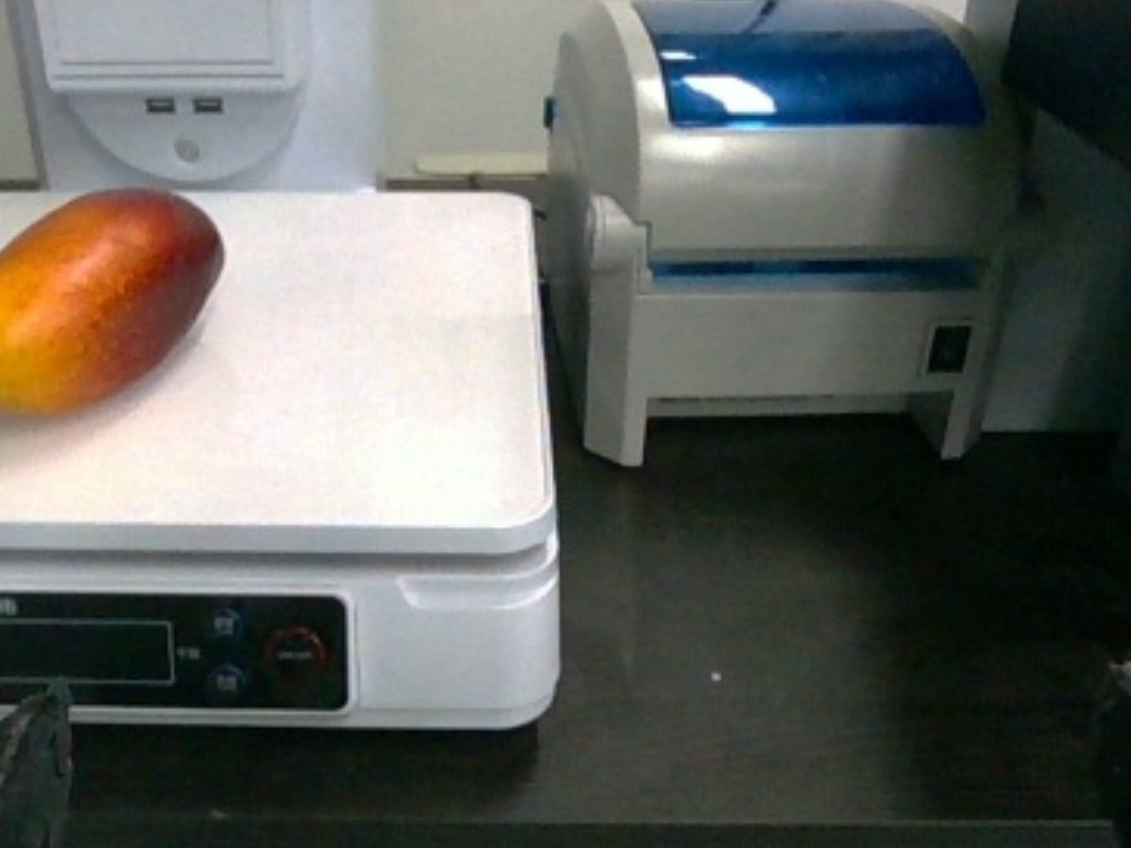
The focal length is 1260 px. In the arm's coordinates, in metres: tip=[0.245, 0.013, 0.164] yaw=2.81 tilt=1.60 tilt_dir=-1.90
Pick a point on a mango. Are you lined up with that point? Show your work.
Mango: at (69, 302)
Going straight down, the gripper lands: below the picture
Gap right in the picture ≈ -0.132 m
Gap up in the picture ≈ 0.283 m
Picture right, in the arm's axes = (cos(yaw), sin(yaw)) = (cos(2.81), sin(2.81)) = (-0.946, 0.326)
Picture up, in the arm's axes = (-sin(yaw), cos(yaw)) = (-0.326, -0.946)
Move = gap right × picture right + gap up × picture up = -0.132 × (-0.946, 0.326) + 0.283 × (-0.326, -0.946) = (0.033, -0.311) m
Goal = tip + move = (0.245, 0.013) + (0.033, -0.311) = (0.278, -0.298) m
Length of the move = √(0.033² + (-0.311)²) = 0.313 m
Lined up (within 0.02 m)? 0.313 ≥ 0.02, so no
